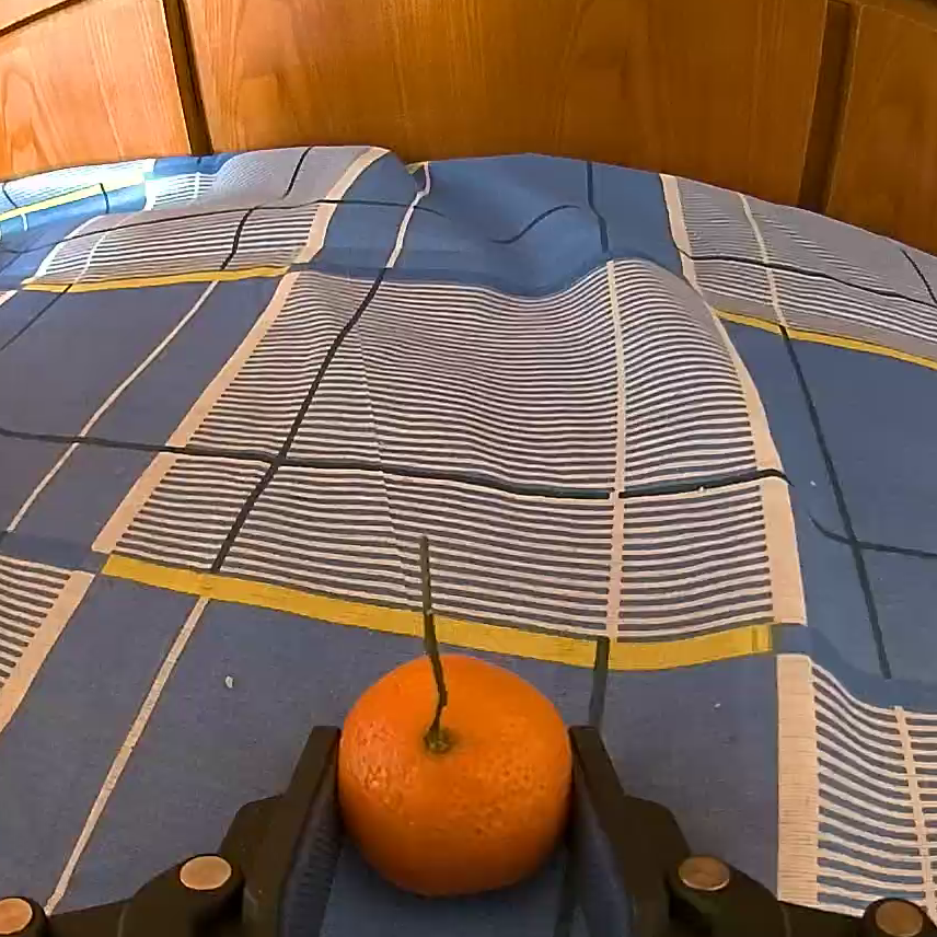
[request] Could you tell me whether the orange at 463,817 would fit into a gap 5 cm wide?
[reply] Yes.
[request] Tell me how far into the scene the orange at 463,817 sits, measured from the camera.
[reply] 9.3 cm.
